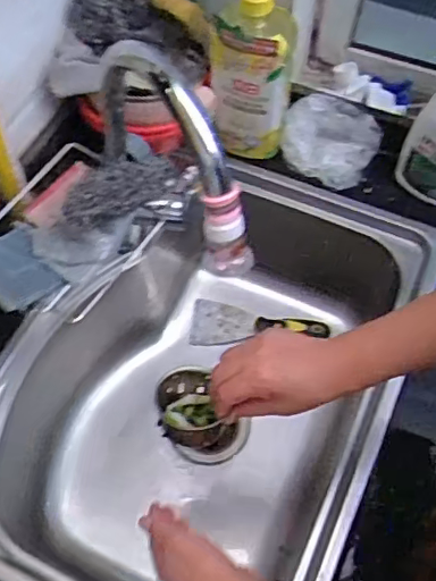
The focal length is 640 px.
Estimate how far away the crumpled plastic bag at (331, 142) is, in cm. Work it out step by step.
Edge pixels: (286, 113), (374, 157)
True size ≈ 13.0 cm
Size in pixels = √((374 - 286)² + (157 - 113)²) = 98 px
Depth = focal length × true size / size in pixels = 640 × 13.0 / 98 = 84.9 cm
